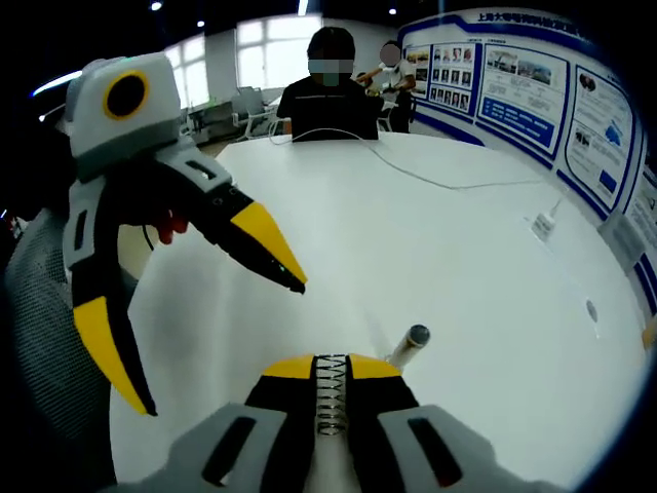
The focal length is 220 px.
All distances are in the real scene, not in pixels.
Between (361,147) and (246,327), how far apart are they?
1.476ft

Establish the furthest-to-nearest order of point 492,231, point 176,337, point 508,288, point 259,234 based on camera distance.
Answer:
point 492,231, point 508,288, point 176,337, point 259,234

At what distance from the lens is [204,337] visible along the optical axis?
0.462ft

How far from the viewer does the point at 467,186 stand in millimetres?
337

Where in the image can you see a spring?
(330, 399)

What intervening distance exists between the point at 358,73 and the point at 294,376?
4816 mm

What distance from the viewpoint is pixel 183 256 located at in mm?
205

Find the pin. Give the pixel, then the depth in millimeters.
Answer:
[408, 345], 91 millimeters

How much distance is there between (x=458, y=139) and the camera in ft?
7.707

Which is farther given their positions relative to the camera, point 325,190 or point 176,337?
point 325,190

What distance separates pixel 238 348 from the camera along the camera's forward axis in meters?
0.138

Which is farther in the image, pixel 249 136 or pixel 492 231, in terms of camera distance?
pixel 249 136

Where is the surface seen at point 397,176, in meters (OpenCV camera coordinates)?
(0.111, -0.132, 0.341)

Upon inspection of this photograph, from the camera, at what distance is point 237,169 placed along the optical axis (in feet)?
1.221

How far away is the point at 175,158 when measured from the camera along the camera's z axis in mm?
94

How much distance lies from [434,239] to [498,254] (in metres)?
0.091

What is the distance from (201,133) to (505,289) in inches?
189.93

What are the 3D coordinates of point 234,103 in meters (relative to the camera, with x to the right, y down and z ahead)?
(-1.734, -2.655, 2.854)

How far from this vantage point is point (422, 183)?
32.8cm
